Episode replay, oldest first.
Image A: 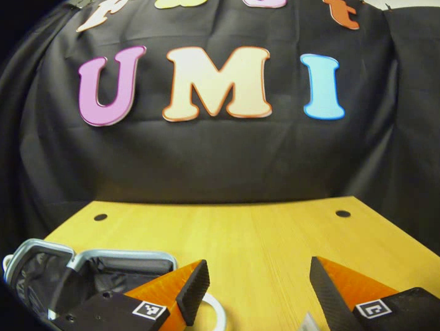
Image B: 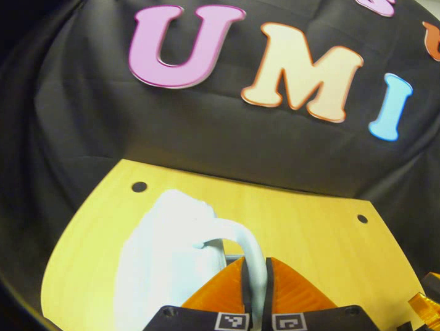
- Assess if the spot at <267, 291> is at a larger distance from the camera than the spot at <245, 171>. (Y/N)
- N
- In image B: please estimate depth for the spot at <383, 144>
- 20.7 in
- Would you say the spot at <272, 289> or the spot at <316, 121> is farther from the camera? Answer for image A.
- The spot at <316, 121>
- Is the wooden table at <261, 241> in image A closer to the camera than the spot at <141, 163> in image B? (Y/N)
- Y
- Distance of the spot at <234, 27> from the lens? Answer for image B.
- 15.8 in
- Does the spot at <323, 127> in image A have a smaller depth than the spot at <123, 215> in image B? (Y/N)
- N
